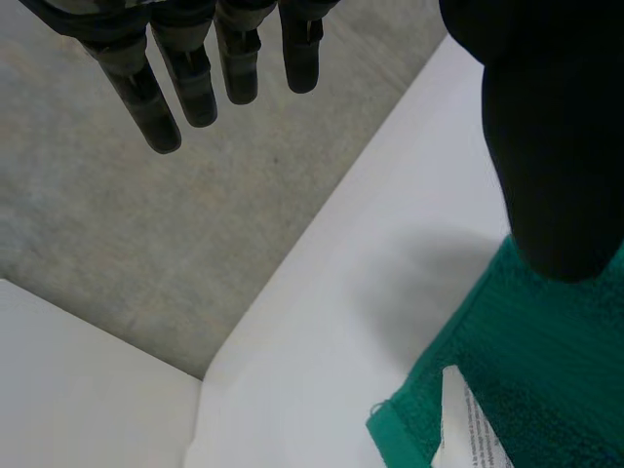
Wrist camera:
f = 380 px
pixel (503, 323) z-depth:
18.4 cm
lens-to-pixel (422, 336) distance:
22.9 cm
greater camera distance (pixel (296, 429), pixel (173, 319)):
Pixel (173, 319)
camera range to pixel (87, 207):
53.8 cm
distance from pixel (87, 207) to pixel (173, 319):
20.7 cm
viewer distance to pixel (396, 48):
57.4 cm
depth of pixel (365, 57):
56.8 cm
